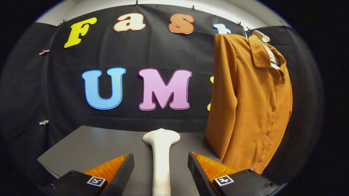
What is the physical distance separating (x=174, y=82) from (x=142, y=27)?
550 mm

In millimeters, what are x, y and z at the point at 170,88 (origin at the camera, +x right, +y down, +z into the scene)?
(-26, -73, 776)

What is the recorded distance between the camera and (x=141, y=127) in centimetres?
76.8

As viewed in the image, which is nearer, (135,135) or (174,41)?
(135,135)

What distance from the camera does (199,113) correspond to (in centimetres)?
85.0

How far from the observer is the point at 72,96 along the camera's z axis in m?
0.594

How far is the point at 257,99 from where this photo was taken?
0.256 m

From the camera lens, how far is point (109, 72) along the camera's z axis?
2.154ft

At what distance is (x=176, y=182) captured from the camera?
0.169 m

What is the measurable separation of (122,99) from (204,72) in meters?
0.638

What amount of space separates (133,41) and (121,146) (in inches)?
29.36

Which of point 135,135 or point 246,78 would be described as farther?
point 135,135

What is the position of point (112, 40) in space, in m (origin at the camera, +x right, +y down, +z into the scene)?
(-0.420, -0.493, 0.619)

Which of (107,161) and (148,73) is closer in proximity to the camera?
(107,161)

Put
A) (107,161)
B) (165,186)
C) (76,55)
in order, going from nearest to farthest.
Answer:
(165,186) → (107,161) → (76,55)

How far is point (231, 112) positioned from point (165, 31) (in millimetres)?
795

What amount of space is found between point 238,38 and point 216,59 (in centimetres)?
12.2

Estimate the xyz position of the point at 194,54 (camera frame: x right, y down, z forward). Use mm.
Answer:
(162, -379, 789)

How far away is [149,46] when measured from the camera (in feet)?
2.294

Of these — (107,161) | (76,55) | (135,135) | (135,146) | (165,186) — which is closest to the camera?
(165,186)

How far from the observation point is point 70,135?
254 millimetres

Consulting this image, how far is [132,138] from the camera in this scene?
0.333 meters

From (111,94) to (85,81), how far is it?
23.9 centimetres
